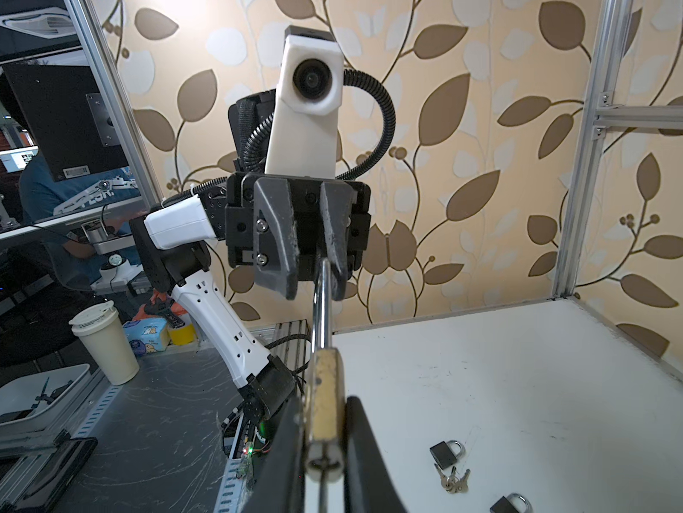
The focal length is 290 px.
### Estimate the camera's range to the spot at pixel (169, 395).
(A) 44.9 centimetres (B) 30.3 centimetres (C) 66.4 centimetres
(C)

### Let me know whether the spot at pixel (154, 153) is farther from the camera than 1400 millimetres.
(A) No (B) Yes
(A)

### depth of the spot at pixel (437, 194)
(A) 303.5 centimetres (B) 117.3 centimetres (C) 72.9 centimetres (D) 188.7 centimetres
(C)

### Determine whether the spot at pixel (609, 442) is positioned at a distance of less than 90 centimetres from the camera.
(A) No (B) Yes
(B)

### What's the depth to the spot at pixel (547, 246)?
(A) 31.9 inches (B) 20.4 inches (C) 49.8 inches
(A)

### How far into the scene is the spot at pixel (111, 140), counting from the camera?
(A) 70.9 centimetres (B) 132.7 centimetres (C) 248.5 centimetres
(A)

